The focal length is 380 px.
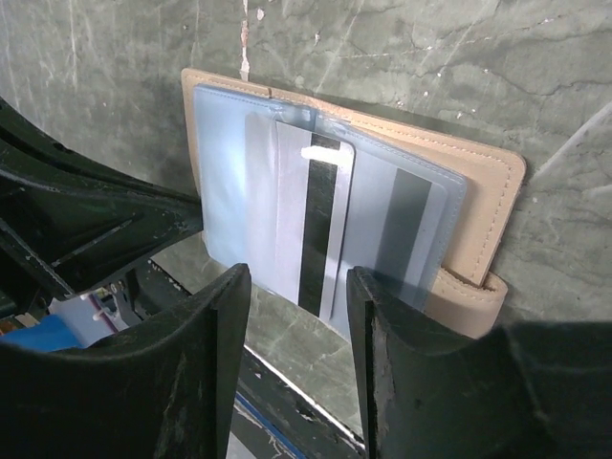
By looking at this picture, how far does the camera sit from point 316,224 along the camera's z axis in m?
0.154

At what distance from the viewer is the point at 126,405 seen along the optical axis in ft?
0.182

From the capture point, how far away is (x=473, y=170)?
0.111 m

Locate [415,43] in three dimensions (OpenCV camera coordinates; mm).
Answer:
(32, -57, 115)

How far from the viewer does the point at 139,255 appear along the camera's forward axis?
20.5 cm

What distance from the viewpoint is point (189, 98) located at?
0.192 m

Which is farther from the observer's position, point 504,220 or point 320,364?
point 320,364

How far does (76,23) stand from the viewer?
0.253 meters

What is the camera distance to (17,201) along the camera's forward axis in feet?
0.557

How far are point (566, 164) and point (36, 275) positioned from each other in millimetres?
218

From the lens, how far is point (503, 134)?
10.8 cm

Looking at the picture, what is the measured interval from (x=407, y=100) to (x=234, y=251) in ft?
0.389

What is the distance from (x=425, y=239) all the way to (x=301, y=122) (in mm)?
63

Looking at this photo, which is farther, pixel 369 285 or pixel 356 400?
pixel 356 400

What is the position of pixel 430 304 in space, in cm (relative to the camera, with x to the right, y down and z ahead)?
(4.2, 2.8, 13.4)

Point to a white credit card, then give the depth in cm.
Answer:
(320, 230), 15.3 cm

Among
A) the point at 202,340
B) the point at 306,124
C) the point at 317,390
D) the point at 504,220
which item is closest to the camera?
the point at 202,340

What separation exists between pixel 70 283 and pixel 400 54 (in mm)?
186
